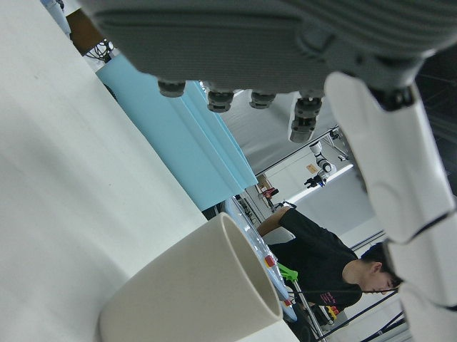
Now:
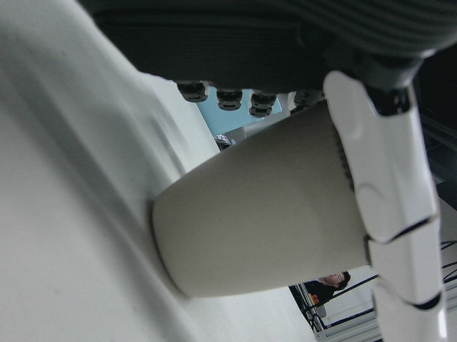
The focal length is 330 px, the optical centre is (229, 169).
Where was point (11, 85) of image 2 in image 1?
out of view
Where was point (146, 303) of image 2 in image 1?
out of view
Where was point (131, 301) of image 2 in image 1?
out of view
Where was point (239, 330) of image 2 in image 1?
out of view
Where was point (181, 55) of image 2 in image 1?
on the gripper
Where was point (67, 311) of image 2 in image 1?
out of view
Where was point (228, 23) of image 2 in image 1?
on the gripper
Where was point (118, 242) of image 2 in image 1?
out of view
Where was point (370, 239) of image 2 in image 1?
on the gripper
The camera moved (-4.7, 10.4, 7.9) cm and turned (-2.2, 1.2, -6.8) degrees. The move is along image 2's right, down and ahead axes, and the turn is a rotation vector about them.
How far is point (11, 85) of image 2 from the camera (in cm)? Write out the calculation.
Match in image 1: out of view, so can't triangulate
Depth: about 9.5 cm
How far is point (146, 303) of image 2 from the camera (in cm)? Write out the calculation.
Match in image 1: out of view, so can't triangulate
Depth: about 11.6 cm
